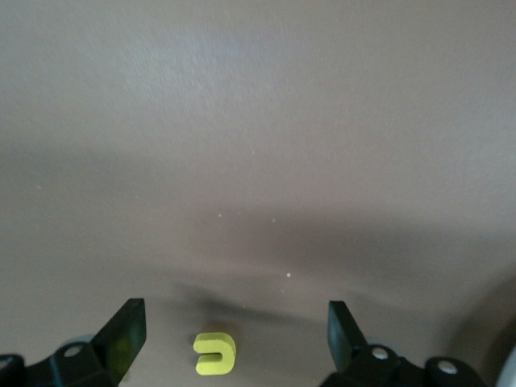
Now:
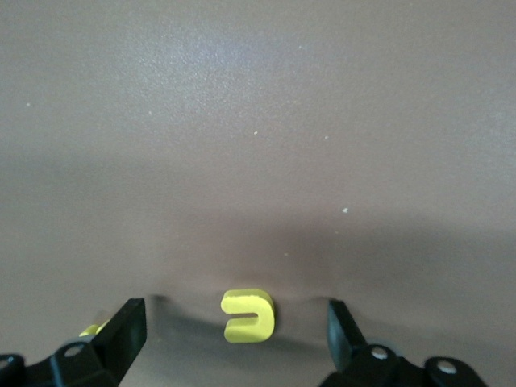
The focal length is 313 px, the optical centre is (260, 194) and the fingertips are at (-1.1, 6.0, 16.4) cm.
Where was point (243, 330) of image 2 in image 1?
[210, 366]
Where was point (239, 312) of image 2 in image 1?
[207, 352]
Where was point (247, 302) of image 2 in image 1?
[213, 344]
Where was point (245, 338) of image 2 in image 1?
[212, 371]
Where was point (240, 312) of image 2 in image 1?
[208, 352]
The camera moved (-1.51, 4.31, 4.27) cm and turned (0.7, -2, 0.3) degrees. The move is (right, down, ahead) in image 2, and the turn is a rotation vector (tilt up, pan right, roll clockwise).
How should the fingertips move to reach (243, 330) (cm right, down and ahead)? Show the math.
In image 1: (210, 366)
Lens distortion: small
With the camera's turn undone = (210, 366) rotated by (-0.7, 2, -0.3) degrees = (222, 370)
Disparity in y = 370 - 330 = 40 px
Pixels from centre = 370 - 194 = 176 px
Depth = (focal length × move down - pixels from centre × move ahead) / disparity = (313 × 4.31 - 176 × 4.27) / 40 = (1349.03 - 751.52) / 40 = 597.51 / 40 = 14.9 cm
Right of the camera = (x - centre x) × depth / focal length = (243 - 260) × 14.9 / 313 = -0.8 cm
Down from the camera = (y - centre y) × depth / focal length = (330 - 194) × 14.9 / 313 = 6.5 cm
From the fingertips = (right, down, depth) - fingertips = (-0.8, 6.5, 14.9) - (-1.1, 6.0, 16.4) = (0.3, 0.5, -1.5) cm
Between the fingers? yes
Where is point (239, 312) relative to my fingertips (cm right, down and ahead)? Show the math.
In image 1: (207, 352)
Lens distortion: small
With the camera's turn undone = (207, 352) rotated by (-0.7, 2, -0.3) degrees = (219, 356)
Disparity in y = 356 - 312 = 44 px
Pixels from centre = 356 - 194 = 162 px
Depth = (focal length × move down - pixels from centre × move ahead) / disparity = (313 × 4.31 - 162 × 4.27) / 44 = (1349.03 - 691.74) / 44 = 657.29 / 44 = 14.9 cm
Right of the camera = (x - centre x) × depth / focal length = (239 - 260) × 14.9 / 313 = -1.0 cm
Down from the camera = (y - centre y) × depth / focal length = (312 - 194) × 14.9 / 313 = 5.6 cm
From the fingertips = (right, down, depth) - fingertips = (-1.0, 5.6, 14.9) - (-1.1, 6.0, 16.4) = (0.1, -0.4, -1.5) cm
Between the fingers? yes
